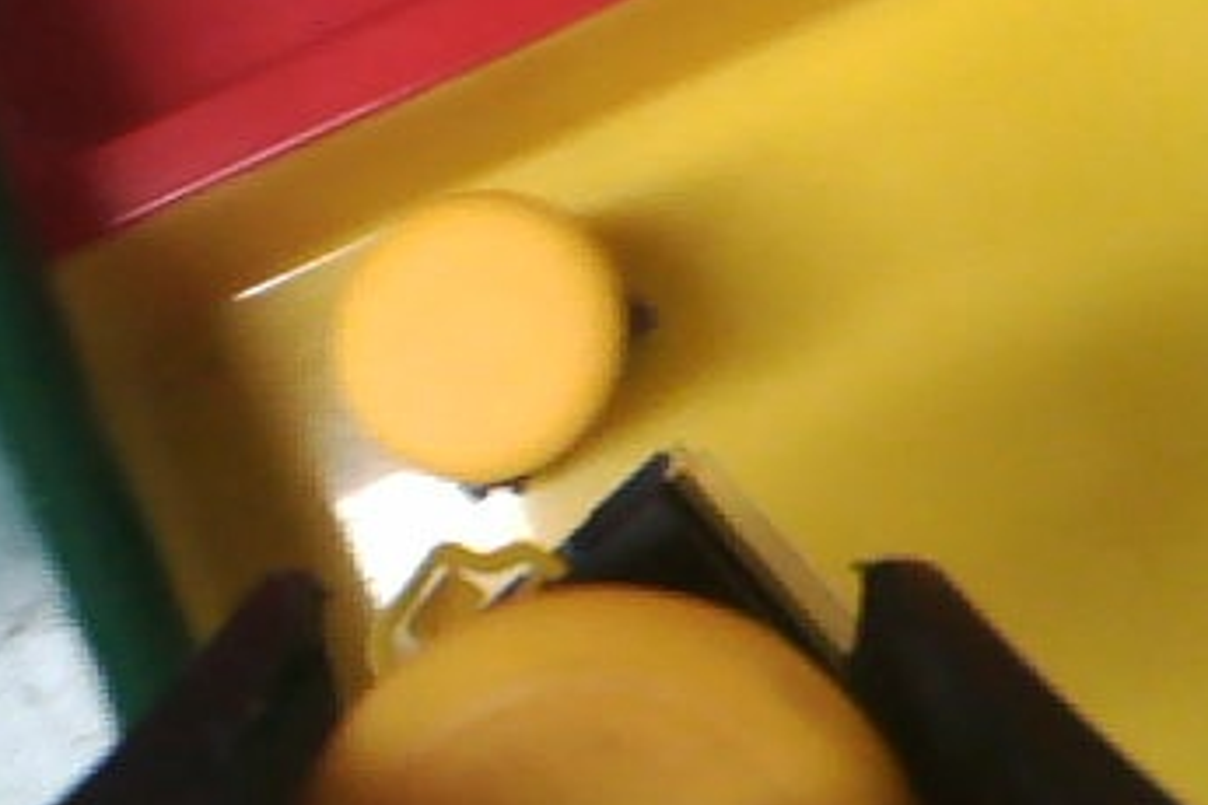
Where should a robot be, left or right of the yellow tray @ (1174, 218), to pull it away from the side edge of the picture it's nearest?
Left
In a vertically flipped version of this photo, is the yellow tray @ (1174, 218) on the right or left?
Right
